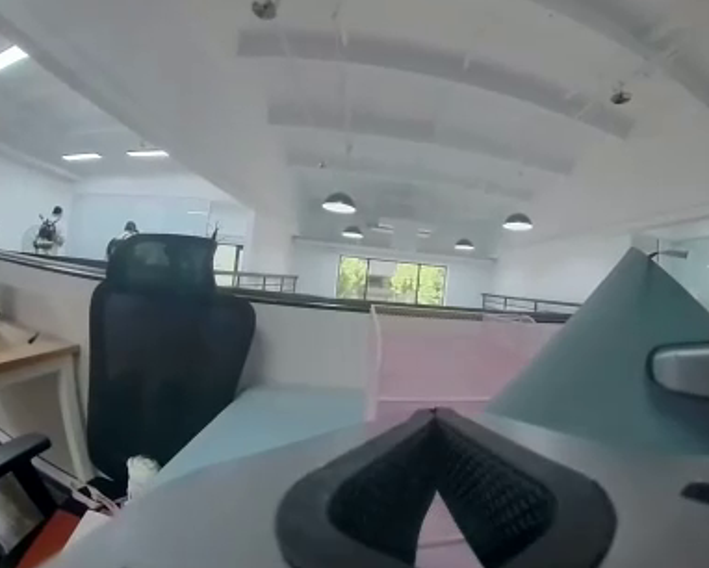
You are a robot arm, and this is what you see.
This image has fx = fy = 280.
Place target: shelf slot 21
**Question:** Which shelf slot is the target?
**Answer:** The target is shelf slot 21.

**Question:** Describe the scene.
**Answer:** This is a bright indoor space with white walls and a high white ceiling with hanging lamps. A black mesh-backed office chair stands on the left near a wooden-topped table, and there is a pale pink panel-like object near the middle. Trees show through a window in the background, and a dark gripper part fills the bottom of the view.

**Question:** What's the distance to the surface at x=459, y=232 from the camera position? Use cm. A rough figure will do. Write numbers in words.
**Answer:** Five hundred seventy-one centimetres.

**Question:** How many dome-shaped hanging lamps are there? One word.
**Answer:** Four

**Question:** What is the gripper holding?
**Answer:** Nothing that can be seen.

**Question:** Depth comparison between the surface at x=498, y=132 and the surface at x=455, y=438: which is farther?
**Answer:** The surface at x=498, y=132.

